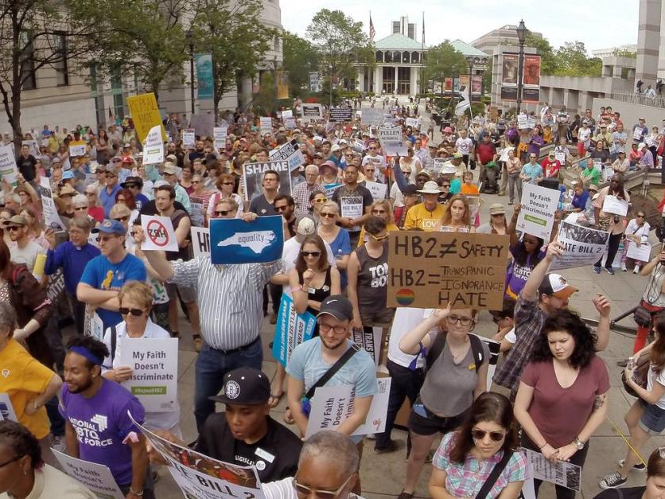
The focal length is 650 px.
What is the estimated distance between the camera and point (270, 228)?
4963 millimetres

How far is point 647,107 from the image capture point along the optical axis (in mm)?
34635

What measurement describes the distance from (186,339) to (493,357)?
3.99 metres

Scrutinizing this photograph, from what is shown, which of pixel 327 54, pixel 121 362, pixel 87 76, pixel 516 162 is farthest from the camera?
pixel 327 54

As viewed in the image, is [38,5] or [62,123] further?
[62,123]

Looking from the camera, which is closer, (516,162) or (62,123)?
(516,162)

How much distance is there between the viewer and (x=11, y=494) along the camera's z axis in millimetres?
3038

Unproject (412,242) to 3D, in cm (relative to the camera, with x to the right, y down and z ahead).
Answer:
(55, -5, 449)

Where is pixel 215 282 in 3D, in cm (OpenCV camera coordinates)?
(-88, 25, 489)

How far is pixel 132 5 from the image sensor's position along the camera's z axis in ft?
66.6

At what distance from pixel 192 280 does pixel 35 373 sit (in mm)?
1367

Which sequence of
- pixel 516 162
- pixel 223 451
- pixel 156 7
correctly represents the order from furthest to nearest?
pixel 156 7
pixel 516 162
pixel 223 451

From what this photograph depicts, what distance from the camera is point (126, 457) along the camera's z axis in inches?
149

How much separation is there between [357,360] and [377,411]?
401mm

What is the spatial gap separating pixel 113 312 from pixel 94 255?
111 cm

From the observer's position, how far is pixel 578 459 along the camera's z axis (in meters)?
4.31

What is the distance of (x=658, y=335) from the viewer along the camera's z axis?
487 cm

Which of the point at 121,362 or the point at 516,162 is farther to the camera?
the point at 516,162

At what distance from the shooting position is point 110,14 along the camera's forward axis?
19.1 meters

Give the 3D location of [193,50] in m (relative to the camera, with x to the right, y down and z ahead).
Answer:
(-5.90, -8.46, 27.46)

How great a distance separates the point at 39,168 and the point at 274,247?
35.0 ft

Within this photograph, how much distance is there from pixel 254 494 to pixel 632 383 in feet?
12.1

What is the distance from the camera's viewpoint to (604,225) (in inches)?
468
